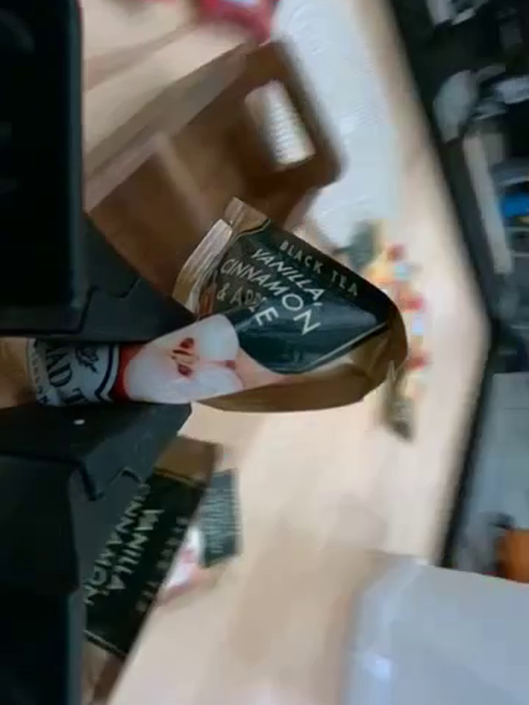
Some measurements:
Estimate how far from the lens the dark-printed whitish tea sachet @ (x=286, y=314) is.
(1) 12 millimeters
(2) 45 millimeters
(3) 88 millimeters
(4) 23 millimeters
3
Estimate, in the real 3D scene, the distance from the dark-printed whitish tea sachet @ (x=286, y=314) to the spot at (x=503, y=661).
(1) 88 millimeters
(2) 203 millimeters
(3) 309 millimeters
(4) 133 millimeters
3
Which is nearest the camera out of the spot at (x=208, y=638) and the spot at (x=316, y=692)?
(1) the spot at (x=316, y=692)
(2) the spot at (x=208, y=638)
2
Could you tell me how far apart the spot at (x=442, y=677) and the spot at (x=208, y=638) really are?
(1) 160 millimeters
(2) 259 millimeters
1
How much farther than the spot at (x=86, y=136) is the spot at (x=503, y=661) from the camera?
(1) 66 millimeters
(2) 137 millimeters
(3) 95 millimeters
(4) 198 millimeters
3
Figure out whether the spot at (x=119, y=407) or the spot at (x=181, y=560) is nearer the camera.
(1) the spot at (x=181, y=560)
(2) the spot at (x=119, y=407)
2
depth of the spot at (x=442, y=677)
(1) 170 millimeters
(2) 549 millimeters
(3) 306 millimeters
3
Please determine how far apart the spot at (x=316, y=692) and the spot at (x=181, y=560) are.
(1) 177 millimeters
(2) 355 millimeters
1
